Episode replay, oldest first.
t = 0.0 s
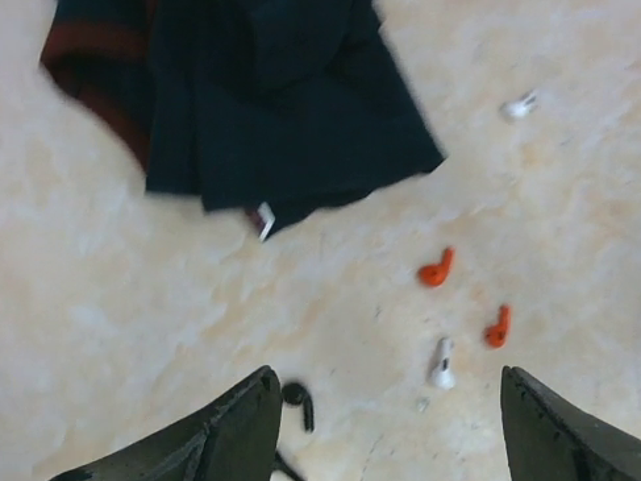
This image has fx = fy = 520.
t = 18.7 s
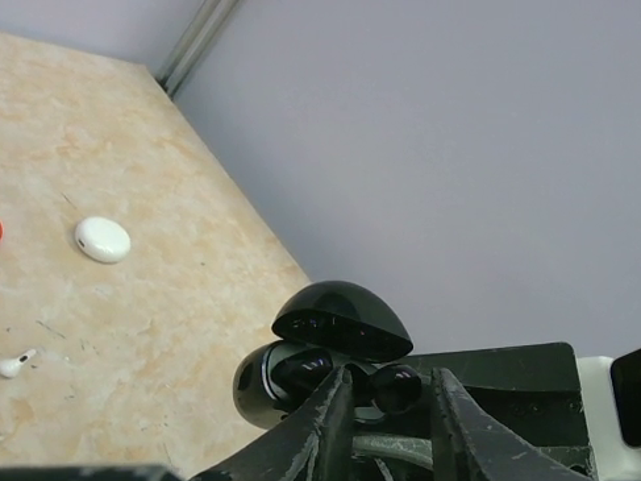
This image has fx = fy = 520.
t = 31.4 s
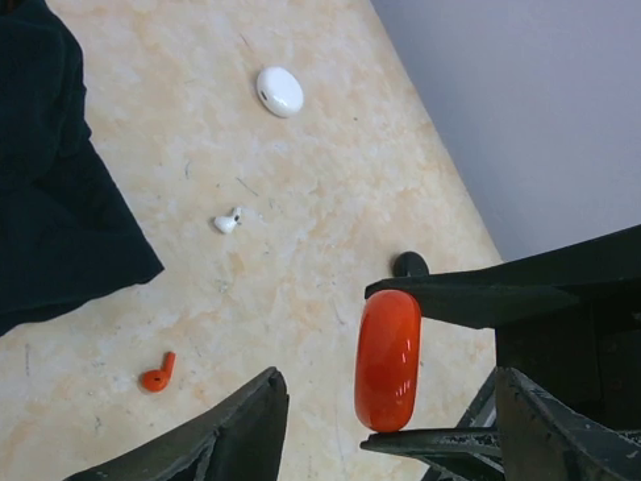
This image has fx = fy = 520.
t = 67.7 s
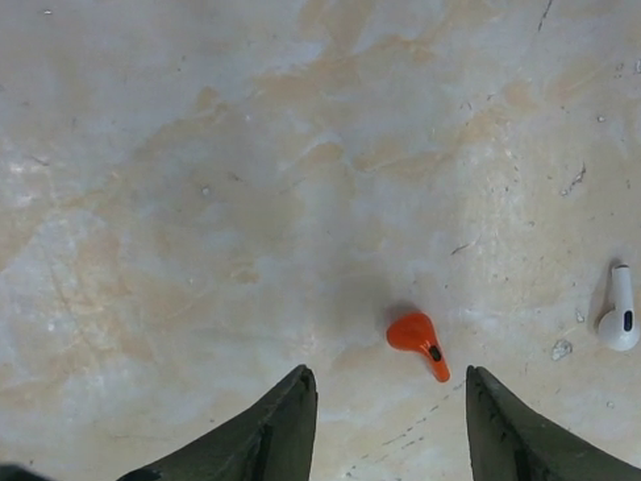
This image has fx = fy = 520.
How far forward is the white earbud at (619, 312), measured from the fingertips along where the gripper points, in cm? 4
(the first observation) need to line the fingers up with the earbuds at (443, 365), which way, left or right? right
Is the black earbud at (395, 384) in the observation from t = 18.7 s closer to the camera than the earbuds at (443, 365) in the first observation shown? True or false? true
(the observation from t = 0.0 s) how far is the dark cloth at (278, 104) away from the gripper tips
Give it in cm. 20
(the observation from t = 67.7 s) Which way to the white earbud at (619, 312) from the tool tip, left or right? right
